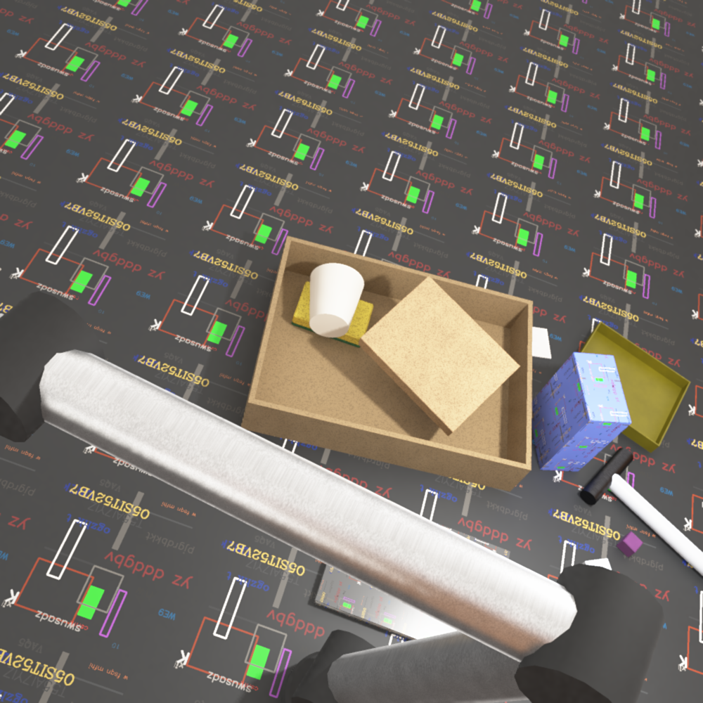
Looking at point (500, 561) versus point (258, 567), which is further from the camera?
point (258, 567)

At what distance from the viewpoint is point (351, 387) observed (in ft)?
4.108

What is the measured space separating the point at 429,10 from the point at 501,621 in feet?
5.096

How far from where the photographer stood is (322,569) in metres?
1.094

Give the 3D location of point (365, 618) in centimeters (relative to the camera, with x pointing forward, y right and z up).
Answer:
(106.0, 1.7, -33.6)

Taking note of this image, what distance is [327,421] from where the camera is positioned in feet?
3.698

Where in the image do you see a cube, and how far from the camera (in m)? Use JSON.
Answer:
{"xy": [629, 544], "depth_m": 1.199}

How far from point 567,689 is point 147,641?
0.594m

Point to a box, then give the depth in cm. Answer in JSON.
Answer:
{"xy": [578, 412], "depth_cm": 115.8}

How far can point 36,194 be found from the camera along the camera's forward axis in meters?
1.305

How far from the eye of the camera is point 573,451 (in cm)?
121.0

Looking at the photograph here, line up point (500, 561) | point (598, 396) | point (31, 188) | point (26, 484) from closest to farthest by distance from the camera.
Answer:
point (500, 561) < point (26, 484) < point (598, 396) < point (31, 188)

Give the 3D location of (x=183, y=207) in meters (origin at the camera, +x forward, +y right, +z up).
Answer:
(1.362, -0.272, 0.232)

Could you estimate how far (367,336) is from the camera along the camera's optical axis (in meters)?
1.188

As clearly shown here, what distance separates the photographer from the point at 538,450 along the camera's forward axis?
126.6 centimetres

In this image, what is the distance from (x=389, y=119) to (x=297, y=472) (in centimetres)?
113.8

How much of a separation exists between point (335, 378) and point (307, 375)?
0.043m

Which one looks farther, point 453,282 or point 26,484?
point 453,282

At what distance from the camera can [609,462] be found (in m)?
1.269
